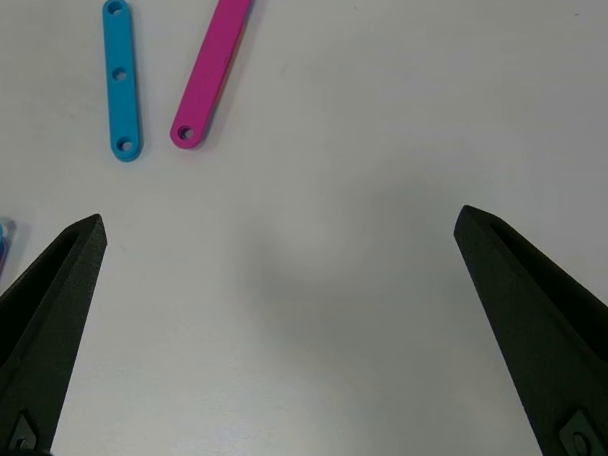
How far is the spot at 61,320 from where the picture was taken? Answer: 3.8 in
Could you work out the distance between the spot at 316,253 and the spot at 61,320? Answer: 7.2 in
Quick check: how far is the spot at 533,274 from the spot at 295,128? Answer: 8.1 in
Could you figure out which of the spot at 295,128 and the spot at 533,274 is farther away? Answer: The spot at 295,128
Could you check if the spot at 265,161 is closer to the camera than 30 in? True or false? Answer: True
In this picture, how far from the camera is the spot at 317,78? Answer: 11.8 in
